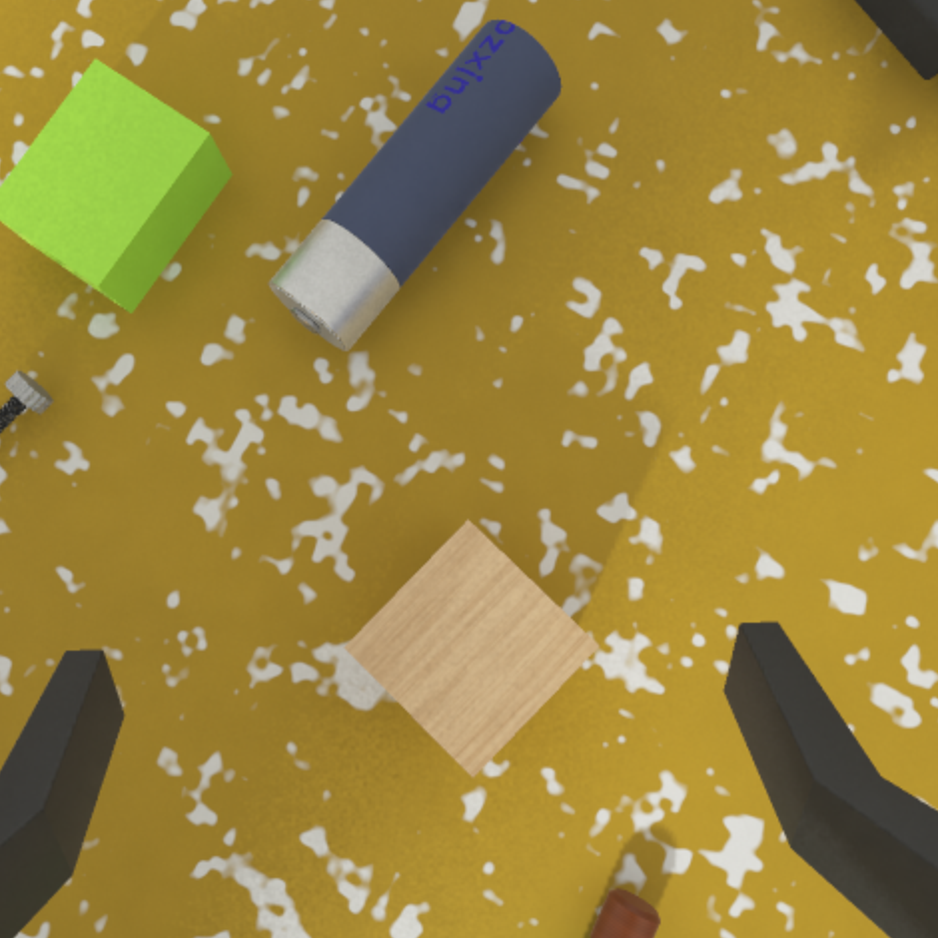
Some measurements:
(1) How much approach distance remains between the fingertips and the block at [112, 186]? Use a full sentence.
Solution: The gripper's remaining advance to be level with the block at [112, 186] is 0.102 metres.
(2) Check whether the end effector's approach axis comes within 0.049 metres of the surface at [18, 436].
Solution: No
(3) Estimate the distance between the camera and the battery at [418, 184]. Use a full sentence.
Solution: From the look of it, the battery at [418, 184] is 0.168 metres from the camera.
